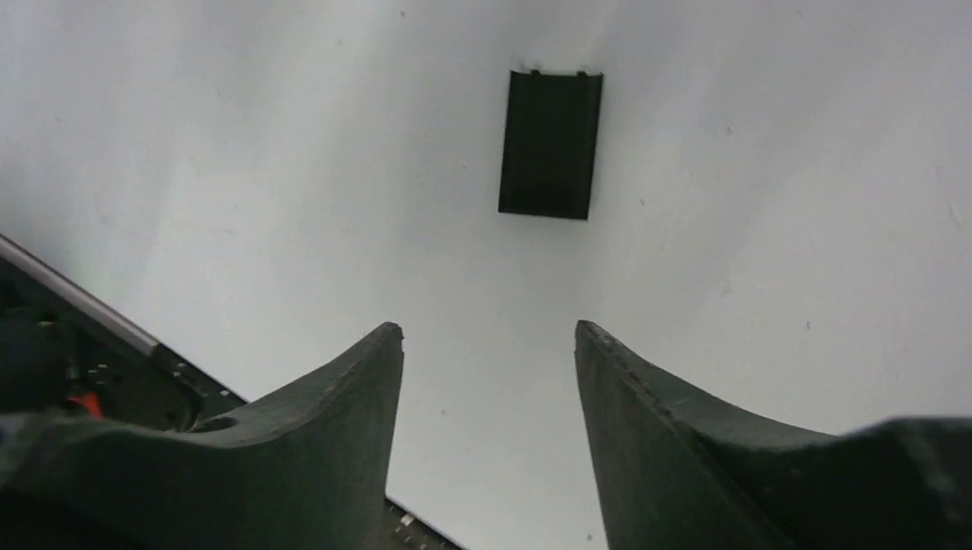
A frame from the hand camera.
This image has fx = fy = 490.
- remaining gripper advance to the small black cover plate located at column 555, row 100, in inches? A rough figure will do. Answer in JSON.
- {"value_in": 4}
